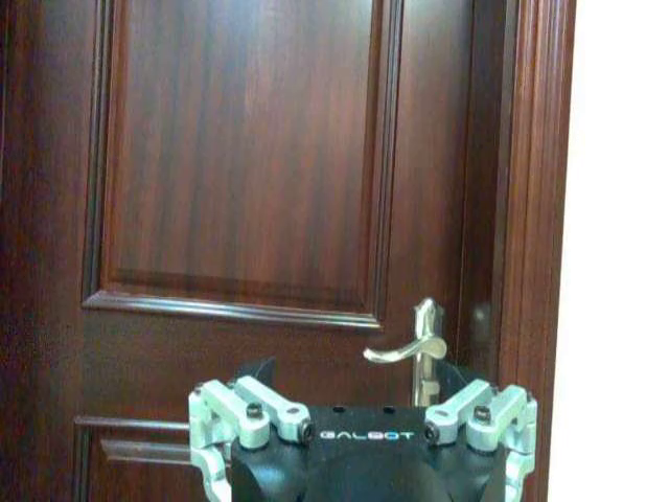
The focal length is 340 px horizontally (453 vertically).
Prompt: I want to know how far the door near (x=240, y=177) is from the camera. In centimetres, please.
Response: 51.1 cm.

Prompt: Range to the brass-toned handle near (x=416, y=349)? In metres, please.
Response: 0.507 m.

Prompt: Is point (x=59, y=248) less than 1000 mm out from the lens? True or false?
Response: True.

